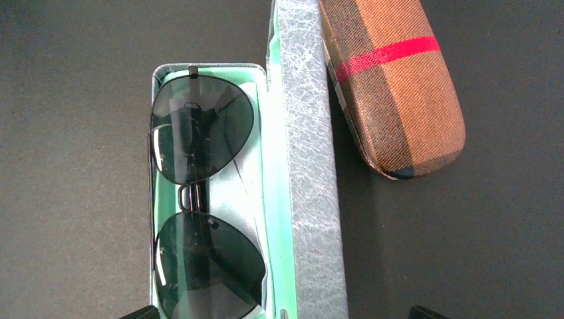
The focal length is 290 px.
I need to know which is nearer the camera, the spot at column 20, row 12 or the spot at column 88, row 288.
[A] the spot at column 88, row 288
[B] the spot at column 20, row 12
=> A
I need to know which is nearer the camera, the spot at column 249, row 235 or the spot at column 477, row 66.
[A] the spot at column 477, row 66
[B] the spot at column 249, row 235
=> B
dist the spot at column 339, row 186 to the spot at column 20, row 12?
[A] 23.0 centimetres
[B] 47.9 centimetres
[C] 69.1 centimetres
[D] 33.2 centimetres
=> A
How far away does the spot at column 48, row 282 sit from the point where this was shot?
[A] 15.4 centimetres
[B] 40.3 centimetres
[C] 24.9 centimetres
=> A
